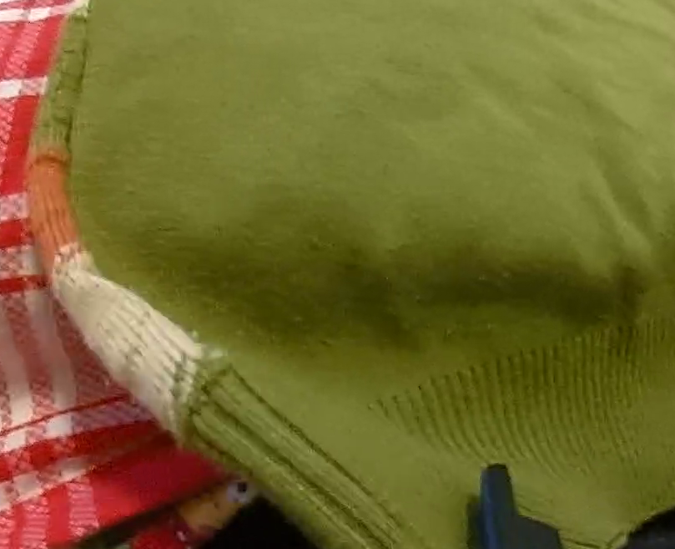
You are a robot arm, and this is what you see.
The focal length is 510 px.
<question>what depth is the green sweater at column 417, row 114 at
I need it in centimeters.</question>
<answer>That's 13.0 cm.</answer>
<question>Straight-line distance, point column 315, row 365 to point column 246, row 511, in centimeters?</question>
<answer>Straight line: 3.6 cm.</answer>
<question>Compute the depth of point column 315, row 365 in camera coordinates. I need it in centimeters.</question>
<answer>Roughly 10.8 cm from the viewpoint.</answer>
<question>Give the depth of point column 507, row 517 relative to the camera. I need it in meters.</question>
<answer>It's roughly 0.086 m from the lens.</answer>
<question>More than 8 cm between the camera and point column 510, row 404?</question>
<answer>yes</answer>
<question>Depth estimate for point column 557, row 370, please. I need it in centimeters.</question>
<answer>Looks like 12.6 cm.</answer>
